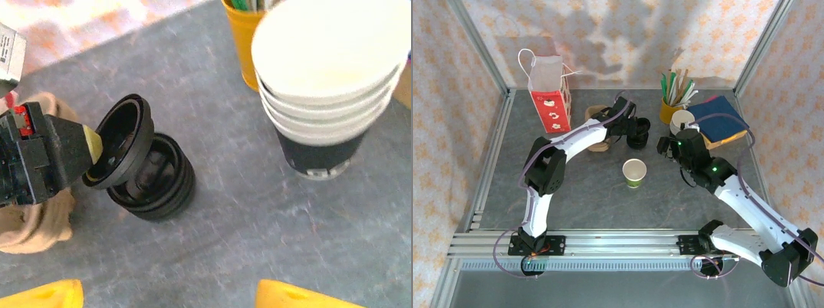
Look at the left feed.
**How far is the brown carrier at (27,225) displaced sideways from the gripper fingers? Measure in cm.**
15.4 to the left

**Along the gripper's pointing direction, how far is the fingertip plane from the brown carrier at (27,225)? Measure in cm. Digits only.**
20.3

